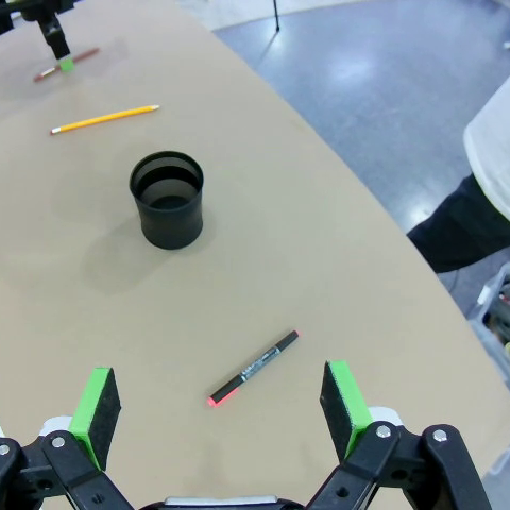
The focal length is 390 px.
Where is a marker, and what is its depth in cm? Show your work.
Position in the image: (231, 387)
Opposite edges: (209, 405), (298, 332)
Size in pixels = sqrt((298 - 209)^2 + (405 - 332)^2) = 115 px
True size: about 13.5 cm
Distance = focal length * true size / size in pixels = 390 * 13.5 / 115 = 45.8 cm
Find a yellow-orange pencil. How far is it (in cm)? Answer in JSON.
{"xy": [153, 106], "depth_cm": 58.5}
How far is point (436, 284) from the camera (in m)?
0.485
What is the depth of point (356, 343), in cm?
45.1
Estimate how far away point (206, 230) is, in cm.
50.5
